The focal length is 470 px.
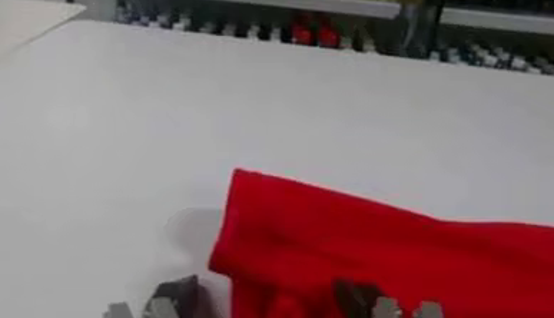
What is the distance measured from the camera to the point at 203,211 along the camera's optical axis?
0.296 meters

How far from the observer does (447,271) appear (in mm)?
280

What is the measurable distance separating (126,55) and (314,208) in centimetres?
34.2

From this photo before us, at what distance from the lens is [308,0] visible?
4.410 feet

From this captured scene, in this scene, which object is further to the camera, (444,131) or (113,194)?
(444,131)

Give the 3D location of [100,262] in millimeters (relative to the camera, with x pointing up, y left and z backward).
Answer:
(-56, 95, -245)

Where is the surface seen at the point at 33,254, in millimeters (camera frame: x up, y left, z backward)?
(-51, 131, -243)

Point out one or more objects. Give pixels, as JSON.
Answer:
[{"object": "red fabric", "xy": [454, 294]}]

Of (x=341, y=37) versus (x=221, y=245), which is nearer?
(x=221, y=245)

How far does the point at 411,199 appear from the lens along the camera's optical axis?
1.115 feet

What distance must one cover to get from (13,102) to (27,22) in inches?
9.93

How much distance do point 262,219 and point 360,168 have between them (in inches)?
4.81

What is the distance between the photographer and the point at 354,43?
1.564 metres

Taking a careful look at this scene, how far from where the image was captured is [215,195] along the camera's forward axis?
0.313m

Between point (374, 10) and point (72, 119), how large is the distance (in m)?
1.143

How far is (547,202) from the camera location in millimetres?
361

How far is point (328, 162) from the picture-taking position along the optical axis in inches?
14.63

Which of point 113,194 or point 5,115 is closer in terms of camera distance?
point 113,194
